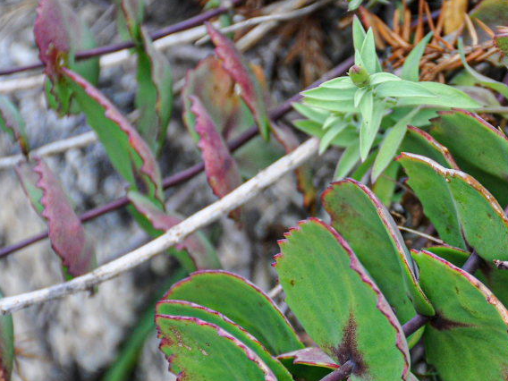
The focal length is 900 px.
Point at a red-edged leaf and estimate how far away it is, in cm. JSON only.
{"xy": [119, 139], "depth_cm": 24.5}
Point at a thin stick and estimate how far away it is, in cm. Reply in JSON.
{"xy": [169, 233], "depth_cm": 24.4}
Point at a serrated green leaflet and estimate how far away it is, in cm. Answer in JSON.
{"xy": [345, 312], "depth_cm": 19.1}
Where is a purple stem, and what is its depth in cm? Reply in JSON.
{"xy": [170, 180], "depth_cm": 26.8}
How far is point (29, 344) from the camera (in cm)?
33.1
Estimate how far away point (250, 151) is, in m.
0.277
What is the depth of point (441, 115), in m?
0.219
